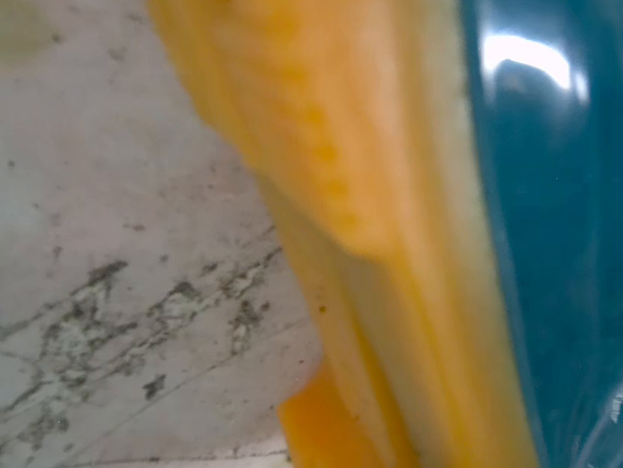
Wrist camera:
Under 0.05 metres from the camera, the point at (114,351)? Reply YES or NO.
NO
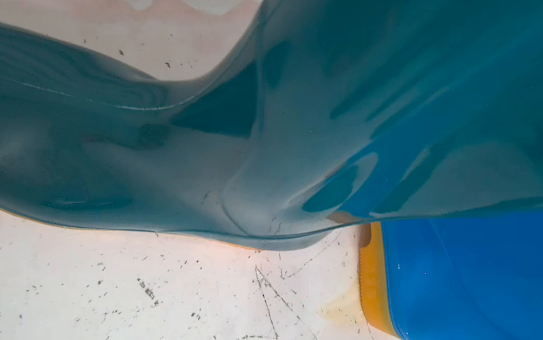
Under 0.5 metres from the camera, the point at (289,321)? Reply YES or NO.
YES
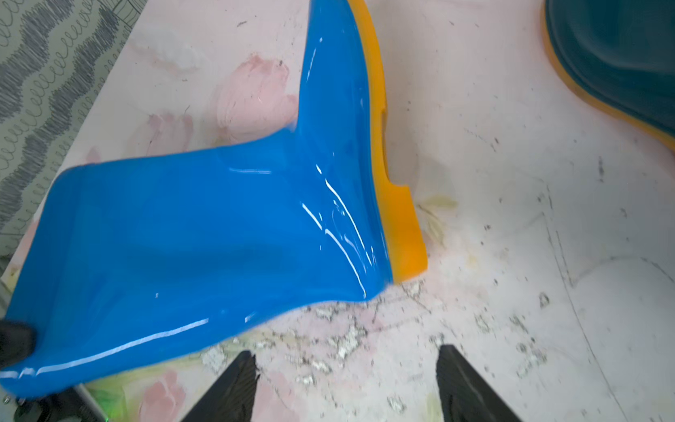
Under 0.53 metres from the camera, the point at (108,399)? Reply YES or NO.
YES
